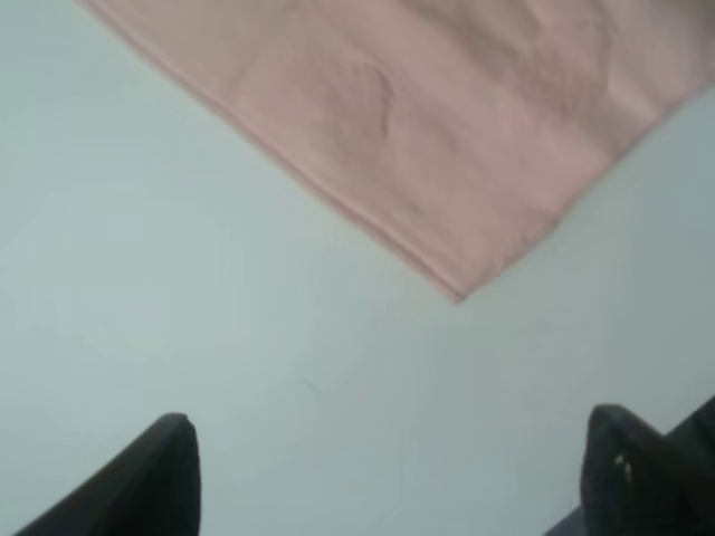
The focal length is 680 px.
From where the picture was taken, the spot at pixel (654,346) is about 26.1cm away.
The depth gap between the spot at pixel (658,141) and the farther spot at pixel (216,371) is 6.1cm.
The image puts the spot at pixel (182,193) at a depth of 25.1cm.
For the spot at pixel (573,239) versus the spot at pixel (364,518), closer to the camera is the spot at pixel (573,239).
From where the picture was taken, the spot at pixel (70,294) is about 27.6cm away.
